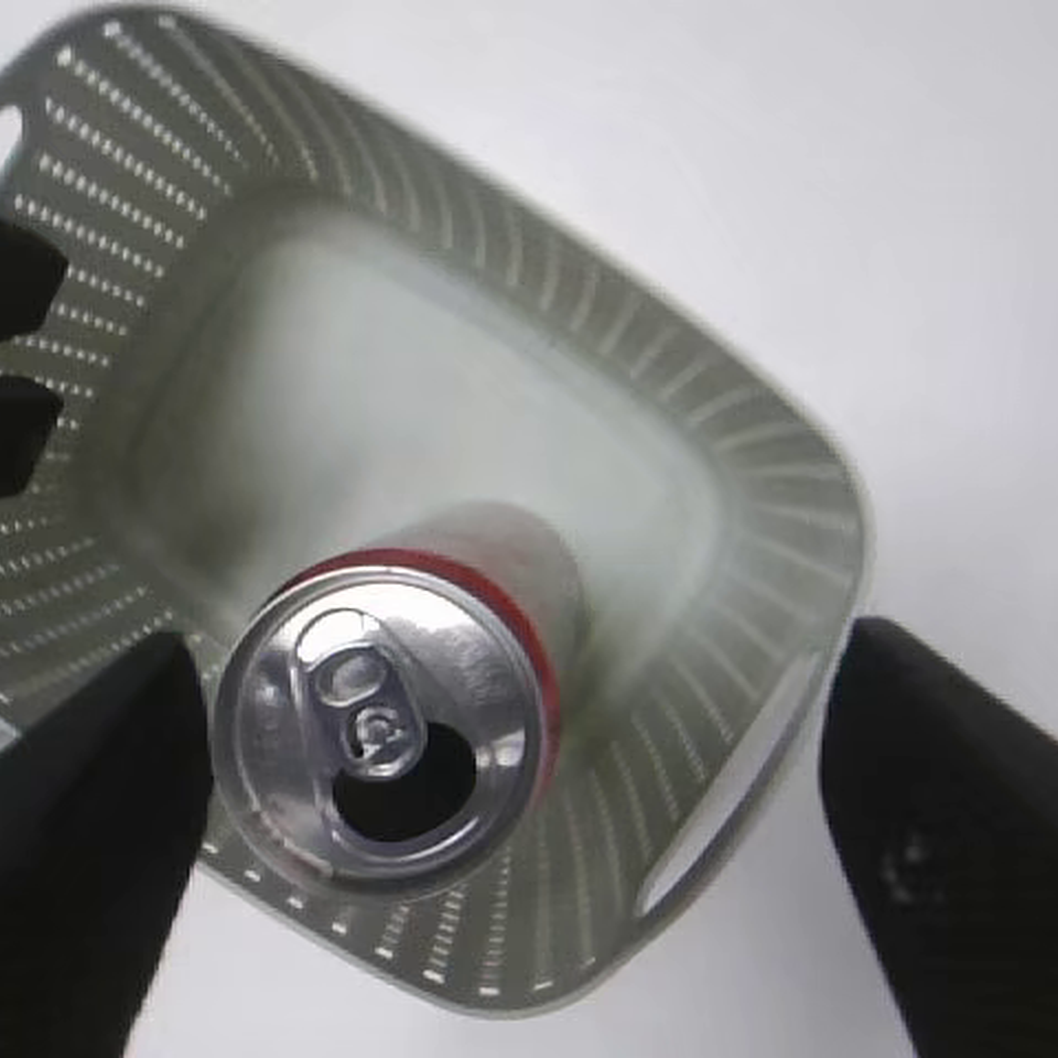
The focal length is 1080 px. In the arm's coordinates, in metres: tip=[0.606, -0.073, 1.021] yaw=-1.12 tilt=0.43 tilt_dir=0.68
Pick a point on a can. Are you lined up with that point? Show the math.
Can: at (395, 730)
Spot straight below the gripper: (544, 650)
Error right in the picture ≈ -0.022 m
Error up in the picture ≈ -0.011 m
Picture right, in the arm's axes = (cos(yaw), sin(yaw)) = (cos(-1.12), sin(-1.12)) = (0.436, -0.900)
Picture up, in the arm's axes = (-sin(yaw), cos(yaw)) = (0.900, 0.436)
Move = error right × picture right + error up × picture up = -0.022 × (0.436, -0.900) + (-0.011) × (0.900, 0.436) = (-0.019, 0.015) m
New position = tip + move = (0.606, -0.073) + (-0.019, 0.015) = (0.587, -0.058) m
Distance to move = √((-0.019)² + 0.015²) = 0.024 m
Lined up (within 0.02 m)? 0.024 ≥ 0.02, so no
